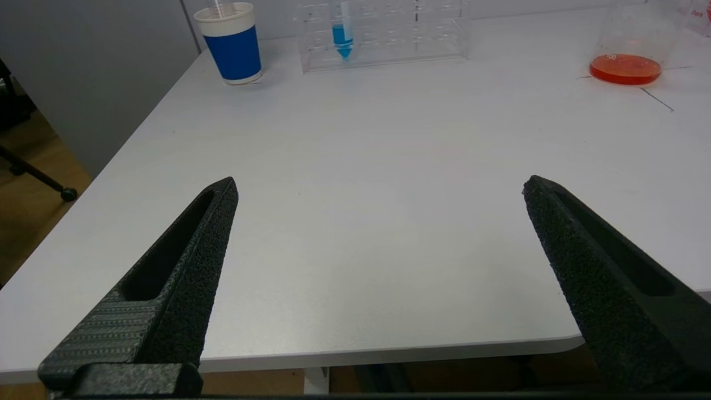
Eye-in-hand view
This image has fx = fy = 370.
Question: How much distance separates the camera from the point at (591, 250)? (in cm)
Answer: 8.7 centimeters

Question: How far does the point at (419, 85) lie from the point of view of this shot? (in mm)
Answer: 479 millimeters

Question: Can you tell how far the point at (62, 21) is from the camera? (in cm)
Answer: 70.6 centimeters

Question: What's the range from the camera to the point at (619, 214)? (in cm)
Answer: 27.9 centimeters

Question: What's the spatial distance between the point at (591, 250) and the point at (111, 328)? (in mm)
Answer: 105 millimeters

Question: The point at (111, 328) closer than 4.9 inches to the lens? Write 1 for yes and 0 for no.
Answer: 1

